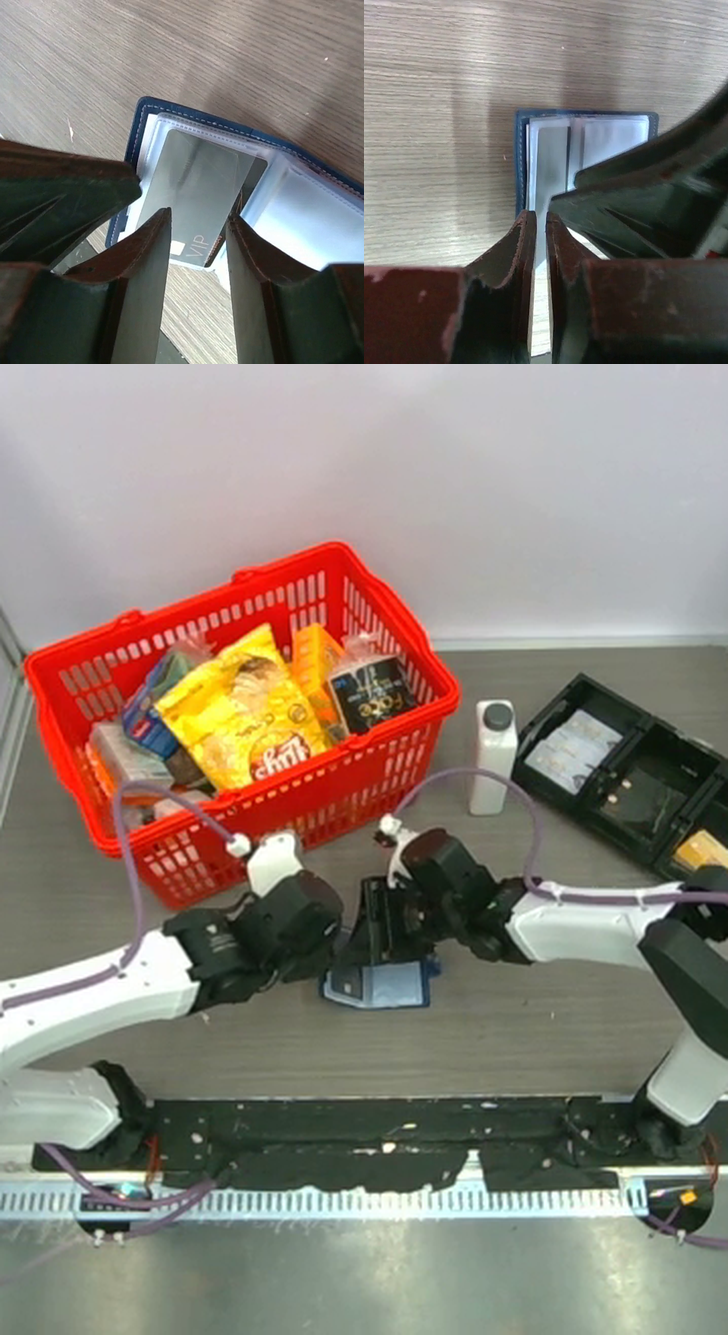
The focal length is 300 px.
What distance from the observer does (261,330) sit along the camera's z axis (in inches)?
2.45

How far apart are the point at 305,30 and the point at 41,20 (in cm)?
25.5

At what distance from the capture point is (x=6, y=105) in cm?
38.6

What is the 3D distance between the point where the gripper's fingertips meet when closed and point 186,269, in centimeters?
9.3

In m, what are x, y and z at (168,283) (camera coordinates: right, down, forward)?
(-0.011, 0.084, 0.247)

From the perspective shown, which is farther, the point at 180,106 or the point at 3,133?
the point at 3,133

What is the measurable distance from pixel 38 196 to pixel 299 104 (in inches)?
4.98

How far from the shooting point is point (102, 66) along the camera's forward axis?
0.792 ft

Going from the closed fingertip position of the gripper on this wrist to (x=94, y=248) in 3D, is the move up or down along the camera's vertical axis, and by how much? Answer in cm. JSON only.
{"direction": "down", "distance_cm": 5.3}

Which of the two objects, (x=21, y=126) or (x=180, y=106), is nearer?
(x=180, y=106)

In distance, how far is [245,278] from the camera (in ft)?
0.253

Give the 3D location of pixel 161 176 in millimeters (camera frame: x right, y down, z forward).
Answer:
(-10, -3, 154)

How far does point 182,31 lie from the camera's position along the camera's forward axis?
0.595 feet

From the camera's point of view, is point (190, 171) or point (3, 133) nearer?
point (190, 171)

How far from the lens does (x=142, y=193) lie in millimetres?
160

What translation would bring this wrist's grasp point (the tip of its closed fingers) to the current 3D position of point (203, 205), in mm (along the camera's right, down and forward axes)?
(3, -5, 10)

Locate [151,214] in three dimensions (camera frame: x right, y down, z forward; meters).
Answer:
(-0.017, 0.018, 0.167)

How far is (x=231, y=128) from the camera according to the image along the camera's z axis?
14.2 centimetres

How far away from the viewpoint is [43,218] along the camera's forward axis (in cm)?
13.2

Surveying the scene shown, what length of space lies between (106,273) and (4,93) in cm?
39.3

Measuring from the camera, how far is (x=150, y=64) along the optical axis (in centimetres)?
20.5

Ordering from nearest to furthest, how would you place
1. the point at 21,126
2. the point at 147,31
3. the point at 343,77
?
1. the point at 343,77
2. the point at 147,31
3. the point at 21,126

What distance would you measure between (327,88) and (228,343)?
0.605ft

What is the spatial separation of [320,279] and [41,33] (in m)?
0.333

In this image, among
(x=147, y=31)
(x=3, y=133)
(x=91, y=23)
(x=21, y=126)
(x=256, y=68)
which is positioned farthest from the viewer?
(x=3, y=133)

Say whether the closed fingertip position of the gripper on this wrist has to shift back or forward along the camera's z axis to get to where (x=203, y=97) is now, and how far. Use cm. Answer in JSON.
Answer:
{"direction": "forward", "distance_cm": 3.2}

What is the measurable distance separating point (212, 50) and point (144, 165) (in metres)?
0.078
